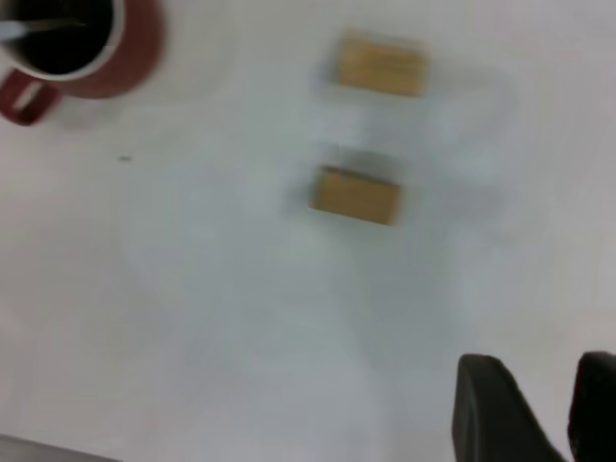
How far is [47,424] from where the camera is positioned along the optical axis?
486 mm

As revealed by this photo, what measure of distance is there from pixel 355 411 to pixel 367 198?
182 millimetres

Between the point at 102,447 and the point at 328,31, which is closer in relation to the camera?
the point at 328,31

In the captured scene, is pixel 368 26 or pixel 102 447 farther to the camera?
pixel 102 447

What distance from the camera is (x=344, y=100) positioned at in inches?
17.33

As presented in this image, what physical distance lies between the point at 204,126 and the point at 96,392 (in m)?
0.234

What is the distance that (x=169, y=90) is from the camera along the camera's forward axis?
1.441 ft

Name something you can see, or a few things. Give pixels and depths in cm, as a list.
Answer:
- cup (125, 58): 38.1 cm

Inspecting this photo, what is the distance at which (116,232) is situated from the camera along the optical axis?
45.9 centimetres

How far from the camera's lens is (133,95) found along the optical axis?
1.445ft

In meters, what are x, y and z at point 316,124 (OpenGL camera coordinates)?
(0.010, 0.085, -0.443)

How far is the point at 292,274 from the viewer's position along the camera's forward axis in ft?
1.526

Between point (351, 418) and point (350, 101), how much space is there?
0.257m

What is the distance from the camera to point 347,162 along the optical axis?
448 mm

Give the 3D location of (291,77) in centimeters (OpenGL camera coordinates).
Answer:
(-0.9, 11.8, -43.7)

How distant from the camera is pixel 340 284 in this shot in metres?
0.467

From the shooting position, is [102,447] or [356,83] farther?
[102,447]

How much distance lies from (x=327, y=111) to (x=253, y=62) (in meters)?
0.065
